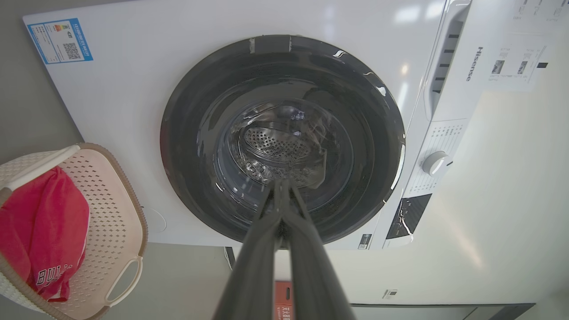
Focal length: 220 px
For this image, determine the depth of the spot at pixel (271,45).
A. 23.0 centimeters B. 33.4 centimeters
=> B
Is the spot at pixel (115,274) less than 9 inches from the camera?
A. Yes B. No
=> B
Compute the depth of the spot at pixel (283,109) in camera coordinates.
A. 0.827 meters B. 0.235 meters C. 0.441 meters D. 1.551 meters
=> C
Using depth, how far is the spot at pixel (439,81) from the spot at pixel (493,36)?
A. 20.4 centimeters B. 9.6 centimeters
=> B
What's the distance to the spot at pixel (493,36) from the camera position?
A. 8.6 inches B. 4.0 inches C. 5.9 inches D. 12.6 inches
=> D
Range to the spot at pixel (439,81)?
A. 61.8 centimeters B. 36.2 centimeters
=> B
